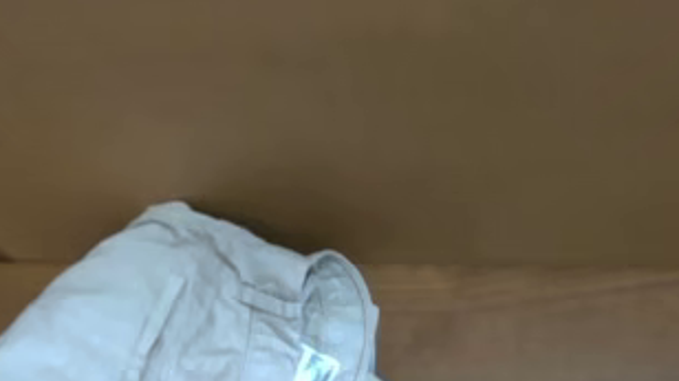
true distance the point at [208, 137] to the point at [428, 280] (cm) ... 23.8
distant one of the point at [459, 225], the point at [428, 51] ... point at [459, 225]
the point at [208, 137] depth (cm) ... 50.3
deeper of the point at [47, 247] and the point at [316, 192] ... point at [47, 247]
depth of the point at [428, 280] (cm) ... 62.5
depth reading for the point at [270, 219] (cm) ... 58.6
